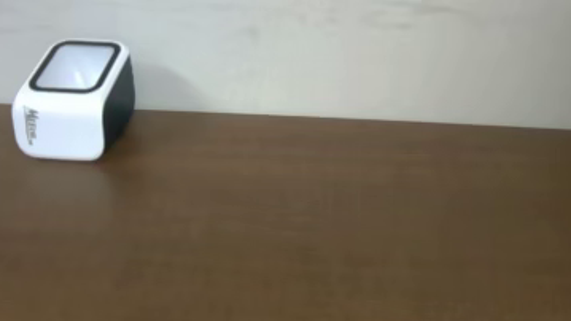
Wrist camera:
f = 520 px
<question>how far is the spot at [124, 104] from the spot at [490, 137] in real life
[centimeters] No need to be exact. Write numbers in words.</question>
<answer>Forty-one centimetres</answer>
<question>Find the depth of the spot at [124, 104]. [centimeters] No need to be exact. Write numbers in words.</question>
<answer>Fifty-seven centimetres</answer>
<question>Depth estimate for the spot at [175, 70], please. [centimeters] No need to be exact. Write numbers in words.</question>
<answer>Sixty-three centimetres</answer>
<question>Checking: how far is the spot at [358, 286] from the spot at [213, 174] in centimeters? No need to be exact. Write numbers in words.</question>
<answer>Twenty centimetres</answer>
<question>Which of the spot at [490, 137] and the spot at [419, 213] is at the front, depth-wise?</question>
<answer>The spot at [419, 213]</answer>
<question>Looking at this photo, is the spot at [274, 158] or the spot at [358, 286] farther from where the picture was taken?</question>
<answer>The spot at [274, 158]</answer>
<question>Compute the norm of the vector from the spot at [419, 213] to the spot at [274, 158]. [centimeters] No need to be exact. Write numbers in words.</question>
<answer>Sixteen centimetres</answer>
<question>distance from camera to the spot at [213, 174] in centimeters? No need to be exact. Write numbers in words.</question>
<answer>Fifty centimetres</answer>
